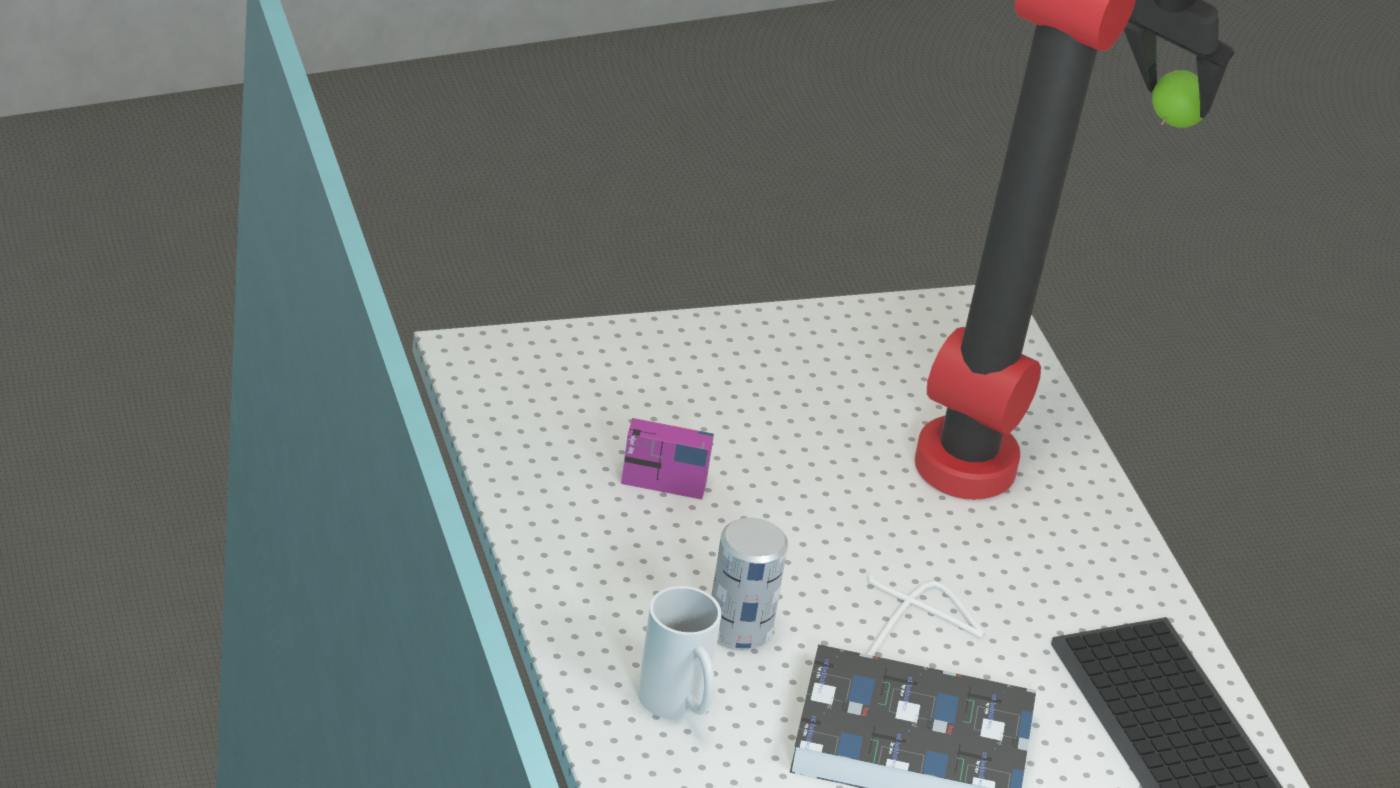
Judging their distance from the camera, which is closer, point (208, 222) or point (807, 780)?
point (807, 780)

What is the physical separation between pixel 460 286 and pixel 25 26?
0.837 m

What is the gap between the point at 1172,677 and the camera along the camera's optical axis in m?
3.311

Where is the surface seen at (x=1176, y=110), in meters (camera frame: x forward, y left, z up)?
(3.651, -0.522, 0.310)

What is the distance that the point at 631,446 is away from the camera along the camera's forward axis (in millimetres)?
3439

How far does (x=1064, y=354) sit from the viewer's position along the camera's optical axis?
529.3cm

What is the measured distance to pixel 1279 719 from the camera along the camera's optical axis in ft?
15.348

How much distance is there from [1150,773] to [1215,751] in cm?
7.8

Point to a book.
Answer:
(910, 725)

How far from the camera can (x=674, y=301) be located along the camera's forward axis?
5282 mm

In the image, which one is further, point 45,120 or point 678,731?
point 45,120

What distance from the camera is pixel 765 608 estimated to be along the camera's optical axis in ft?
10.704

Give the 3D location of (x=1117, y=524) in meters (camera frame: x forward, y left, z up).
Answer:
(3.515, -0.440, -0.138)

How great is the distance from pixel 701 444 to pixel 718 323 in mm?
310

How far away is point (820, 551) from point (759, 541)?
0.655 ft

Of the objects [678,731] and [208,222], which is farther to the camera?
[208,222]

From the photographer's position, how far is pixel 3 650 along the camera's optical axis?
4488mm

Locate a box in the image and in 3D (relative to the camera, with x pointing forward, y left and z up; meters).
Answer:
(667, 458), at (3.441, 0.034, -0.067)

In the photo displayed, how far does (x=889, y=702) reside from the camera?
320.7 centimetres
